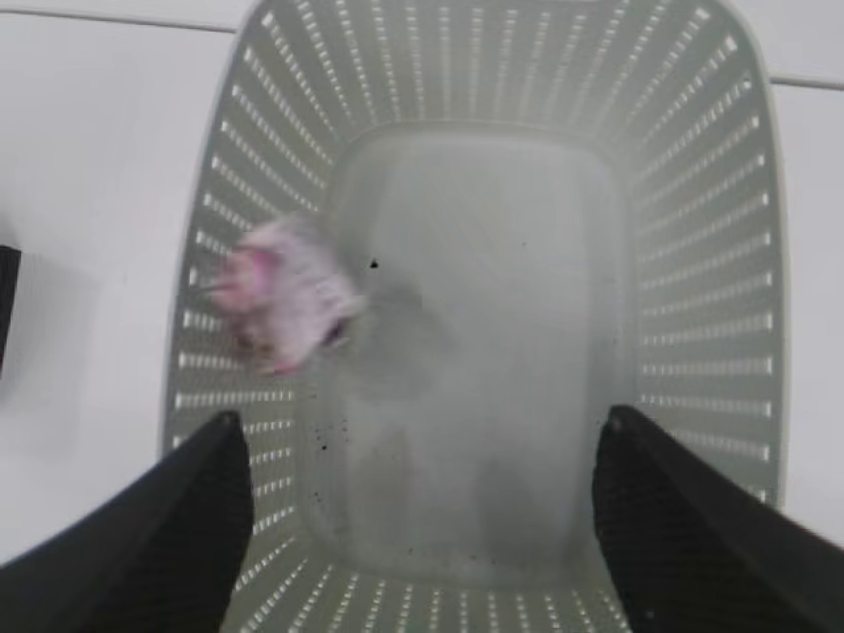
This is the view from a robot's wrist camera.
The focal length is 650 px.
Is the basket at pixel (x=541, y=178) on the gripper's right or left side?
Right
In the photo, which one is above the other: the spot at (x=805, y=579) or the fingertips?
The fingertips
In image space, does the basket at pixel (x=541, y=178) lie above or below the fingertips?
Above
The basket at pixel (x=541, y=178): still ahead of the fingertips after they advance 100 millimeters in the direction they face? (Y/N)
Y
